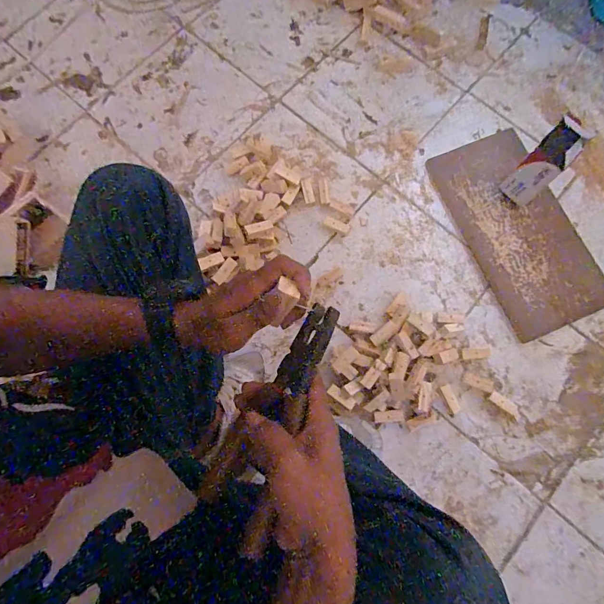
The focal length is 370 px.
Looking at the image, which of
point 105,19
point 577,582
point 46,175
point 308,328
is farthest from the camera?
point 105,19

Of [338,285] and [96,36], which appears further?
[96,36]

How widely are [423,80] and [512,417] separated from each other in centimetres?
73.1

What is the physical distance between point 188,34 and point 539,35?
809mm

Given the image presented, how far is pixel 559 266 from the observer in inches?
27.60

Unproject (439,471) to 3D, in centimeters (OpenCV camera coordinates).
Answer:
(24.6, 30.2, 65.2)

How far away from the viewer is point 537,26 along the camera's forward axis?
0.848 meters

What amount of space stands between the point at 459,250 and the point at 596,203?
30.3 cm

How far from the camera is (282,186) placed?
0.747 meters

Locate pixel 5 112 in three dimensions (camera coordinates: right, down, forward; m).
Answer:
(-0.640, -0.411, 0.843)

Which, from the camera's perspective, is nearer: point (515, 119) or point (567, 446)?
point (567, 446)

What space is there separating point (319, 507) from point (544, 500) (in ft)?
1.700

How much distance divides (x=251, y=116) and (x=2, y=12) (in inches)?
27.47

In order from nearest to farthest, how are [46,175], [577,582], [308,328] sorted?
1. [308,328]
2. [577,582]
3. [46,175]

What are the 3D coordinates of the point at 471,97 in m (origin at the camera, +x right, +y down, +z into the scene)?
(0.379, -0.454, 0.816)

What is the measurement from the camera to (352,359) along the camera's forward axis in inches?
26.33

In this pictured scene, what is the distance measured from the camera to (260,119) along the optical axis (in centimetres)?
81.7

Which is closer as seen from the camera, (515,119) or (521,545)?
(521,545)

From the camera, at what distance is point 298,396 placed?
0.314m

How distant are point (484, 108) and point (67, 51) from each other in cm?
94.4

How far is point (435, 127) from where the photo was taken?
0.793m

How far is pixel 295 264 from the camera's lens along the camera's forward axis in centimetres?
31.5

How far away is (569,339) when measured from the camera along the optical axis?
68.4 centimetres
